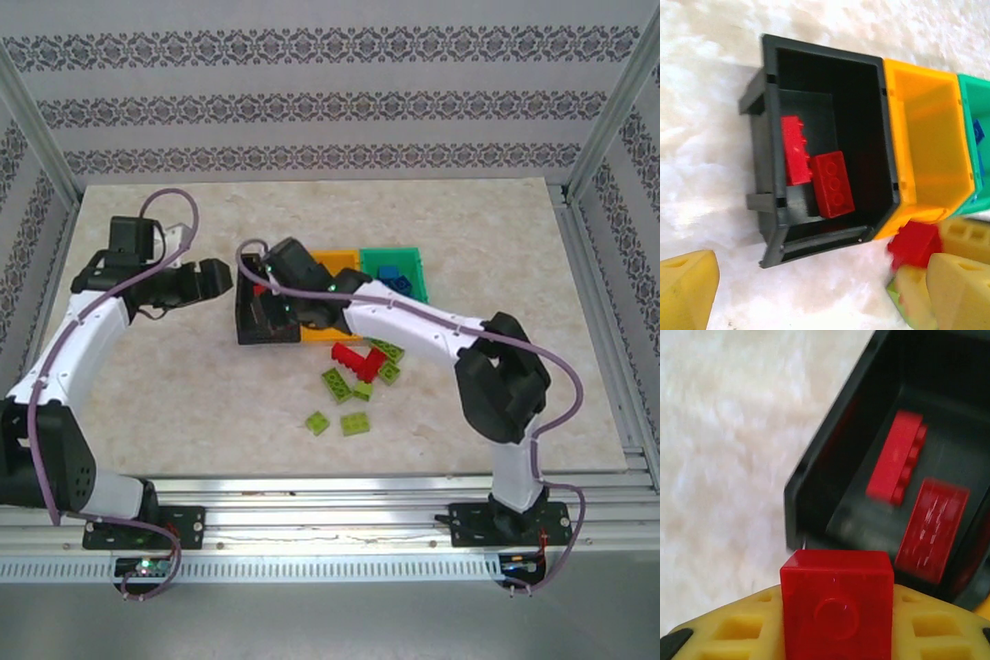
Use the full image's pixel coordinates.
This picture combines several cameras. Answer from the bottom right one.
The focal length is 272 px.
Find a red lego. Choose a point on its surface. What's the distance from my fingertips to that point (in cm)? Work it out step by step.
Where the fingertips would meet: pixel (830, 599), depth ≈ 9.3 cm
Red lego: pixel (836, 598), depth ≈ 7.2 cm
Forward = object depth − fingertip depth = 7.2 − 9.3 = -2.1 cm
Right of the fingertips ≈ 0.1 cm
Down from the fingertips ≈ -0.9 cm
Distance = √(forward² + right² + down²) = √((-2.1)² + 0.1² + (-0.9)²) = 2.3 cm
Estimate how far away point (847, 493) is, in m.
0.231
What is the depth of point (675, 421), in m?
0.308
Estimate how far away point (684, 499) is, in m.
0.281
